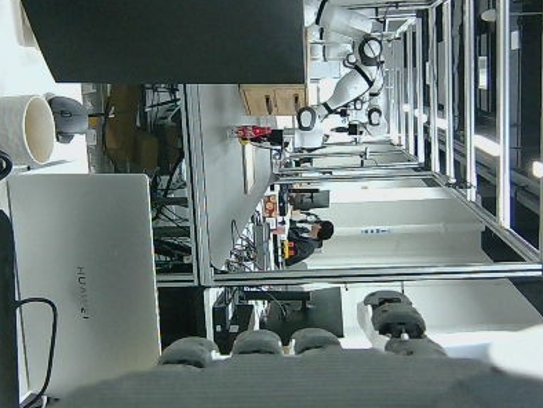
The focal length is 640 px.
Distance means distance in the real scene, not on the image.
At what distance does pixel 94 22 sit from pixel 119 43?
35 millimetres

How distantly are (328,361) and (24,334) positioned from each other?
855mm

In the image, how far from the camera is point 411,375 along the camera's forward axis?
0.098 metres

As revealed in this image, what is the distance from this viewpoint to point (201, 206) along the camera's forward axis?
1932 millimetres

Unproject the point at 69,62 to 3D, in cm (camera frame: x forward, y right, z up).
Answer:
(78.8, -24.9, 17.5)

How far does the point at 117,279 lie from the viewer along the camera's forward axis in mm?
851

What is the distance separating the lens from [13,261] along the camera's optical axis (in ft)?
2.551

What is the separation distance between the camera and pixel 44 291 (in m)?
0.861

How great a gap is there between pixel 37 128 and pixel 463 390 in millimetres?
729

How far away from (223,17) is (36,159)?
0.874 feet

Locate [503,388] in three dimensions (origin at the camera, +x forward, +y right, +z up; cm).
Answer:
(8.2, 3.0, -2.4)

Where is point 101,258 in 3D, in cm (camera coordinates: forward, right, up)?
(84.5, -22.4, -7.2)

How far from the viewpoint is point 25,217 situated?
84.2cm

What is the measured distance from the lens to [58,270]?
0.854 meters

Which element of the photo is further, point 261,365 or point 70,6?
point 70,6

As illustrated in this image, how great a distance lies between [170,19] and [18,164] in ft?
0.782

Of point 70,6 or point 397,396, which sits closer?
point 397,396

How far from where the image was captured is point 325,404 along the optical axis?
3.65 inches

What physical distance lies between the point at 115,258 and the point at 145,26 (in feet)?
1.000

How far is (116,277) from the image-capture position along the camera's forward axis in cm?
85.1

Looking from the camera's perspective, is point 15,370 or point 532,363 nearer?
point 532,363
